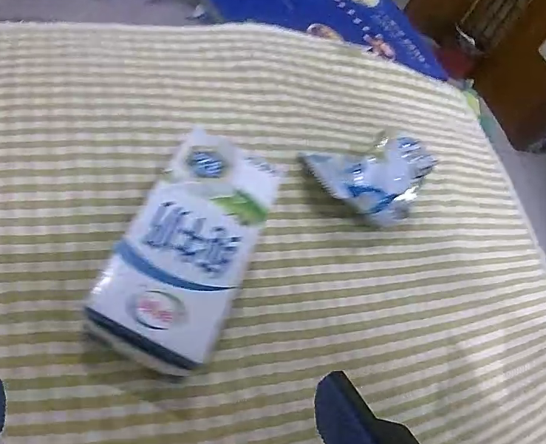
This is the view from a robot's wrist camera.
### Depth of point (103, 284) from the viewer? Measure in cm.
16.2 cm.

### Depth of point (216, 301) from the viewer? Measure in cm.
17.6 cm.

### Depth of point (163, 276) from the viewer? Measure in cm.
17.3 cm.

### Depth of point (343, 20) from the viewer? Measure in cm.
41.9 cm.

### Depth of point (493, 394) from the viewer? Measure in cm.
26.6 cm.

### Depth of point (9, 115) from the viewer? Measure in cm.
22.4 cm.

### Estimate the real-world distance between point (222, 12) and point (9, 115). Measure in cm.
19.8 cm.

